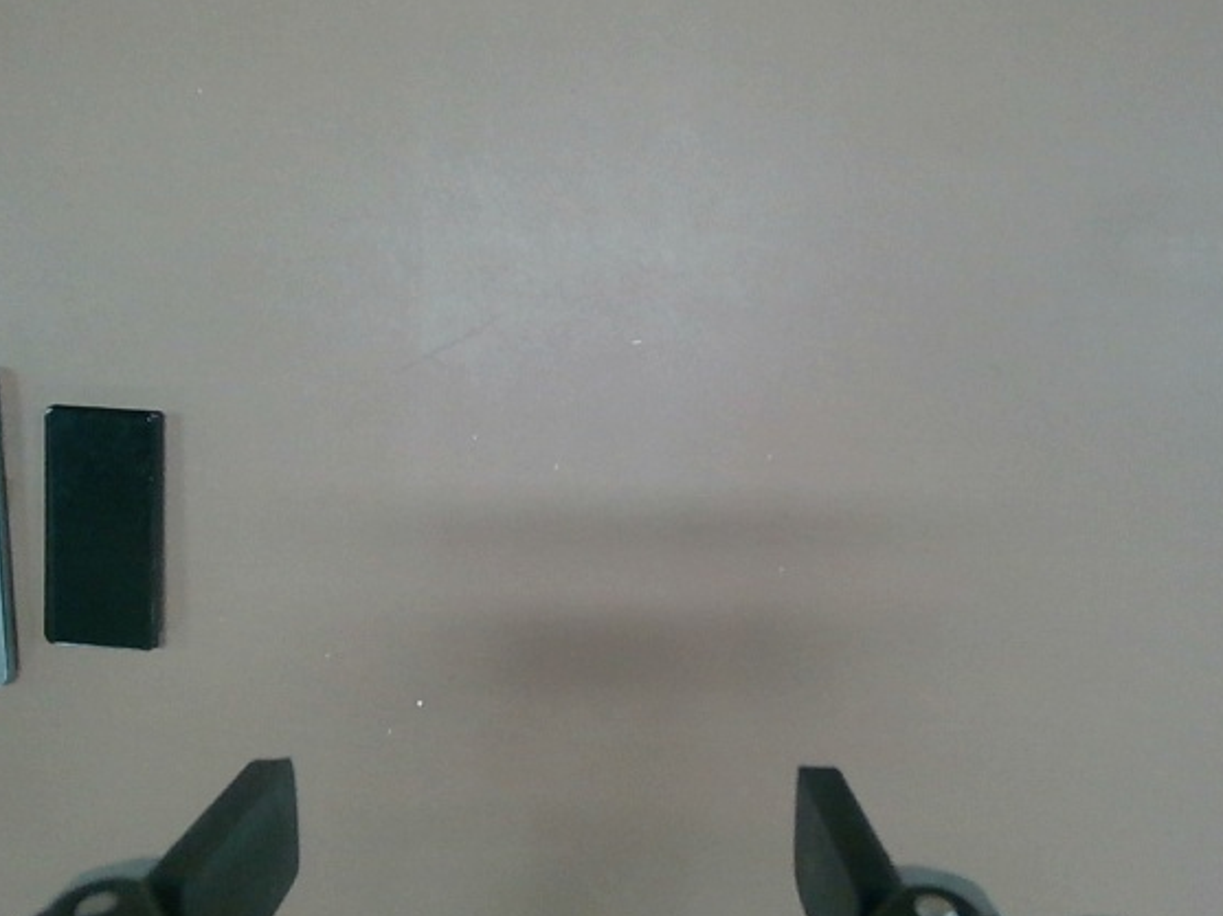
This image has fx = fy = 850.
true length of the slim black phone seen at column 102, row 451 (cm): 15.3
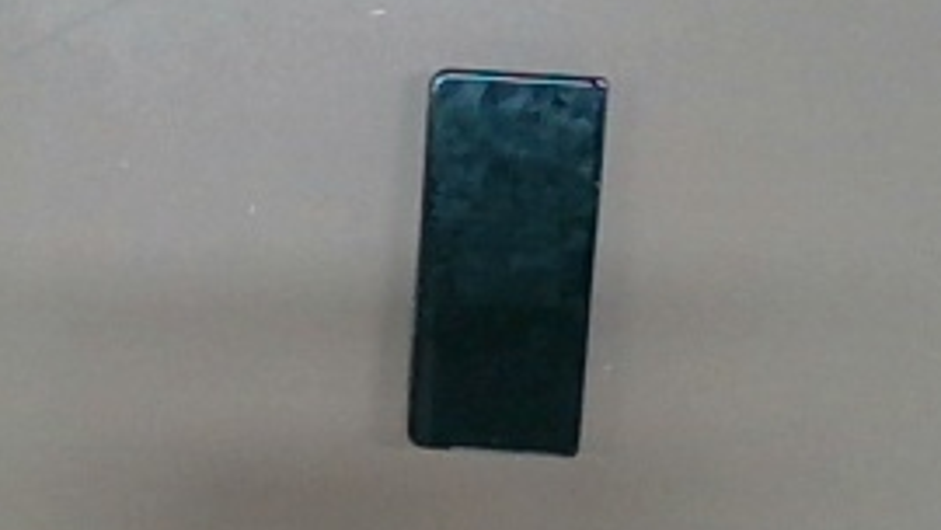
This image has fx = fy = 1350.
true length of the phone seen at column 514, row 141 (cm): 15.5
